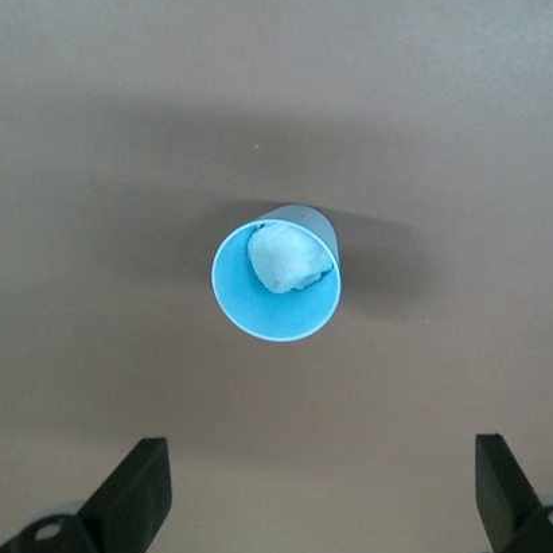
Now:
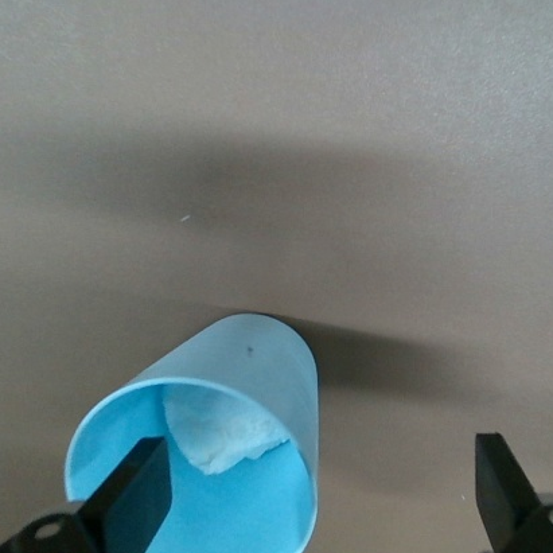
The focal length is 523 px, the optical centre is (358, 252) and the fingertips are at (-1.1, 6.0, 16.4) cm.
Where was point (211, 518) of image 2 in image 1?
[282, 310]
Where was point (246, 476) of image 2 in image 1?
[298, 293]
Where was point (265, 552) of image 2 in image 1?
[308, 323]
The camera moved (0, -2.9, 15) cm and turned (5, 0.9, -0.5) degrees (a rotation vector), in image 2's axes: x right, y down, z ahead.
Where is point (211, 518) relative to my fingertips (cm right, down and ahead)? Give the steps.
Same point in image 1: (282, 310)
Lens distortion: small
With the camera's turn undone = (282, 310) rotated by (-5, -0.9, 0.5) degrees = (272, 356)
Parallax in y = 356 − 518 = -162 px
Pixels from centre = 356 − 252 = 104 px
Depth = (focal length × move down − pixels from centre × move ahead) / parallax = (523 × (-2.9) − 104 × 15) / (-162) = (-1516.7 − 1560) / (-162) = -3076.7 / (-162) = 19.0 cm
Right of the camera = (x − centre x) × depth / focal length = (211 − 358) × 19.0 / 523 = -5.3 cm
Down from the camera = (y − centre y) × depth / focal length = (518 − 252) × 19.0 / 523 = 9.7 cm
From the fingertips = (right, down, depth) − fingertips = (-5.3, 9.7, 19.0) − (-1.1, 6.0, 16.4) = (-4.2, 3.7, 2.6) cm
If I closed now, would that point be between the fingertips? no
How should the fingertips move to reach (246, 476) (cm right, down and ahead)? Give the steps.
Same point in image 1: (298, 293)
Lens distortion: small
With the camera's turn undone = (298, 293) rotated by (-5, -0.9, 0.5) degrees = (288, 339)
Parallax in y = 339 − 476 = -137 px
Pixels from centre = 339 − 252 = 87 px
Depth = (focal length × move down − pixels from centre × move ahead) / parallax = (523 × (-2.9) − 87 × 15) / (-137) = (-1516.7 − 1305) / (-137) = -2821.7 / (-137) = 20.6 cm
Right of the camera = (x − centre x) × depth / focal length = (246 − 358) × 20.6 / 523 = -4.4 cm
Down from the camera = (y − centre y) × depth / focal length = (476 − 252) × 20.6 / 523 = 8.8 cm
From the fingertips = (right, down, depth) − fingertips = (-4.4, 8.8, 20.6) − (-1.1, 6.0, 16.4) = (-3.3, 2.8, 4.2) cm
If I closed now, would that point be between the fingertips? no
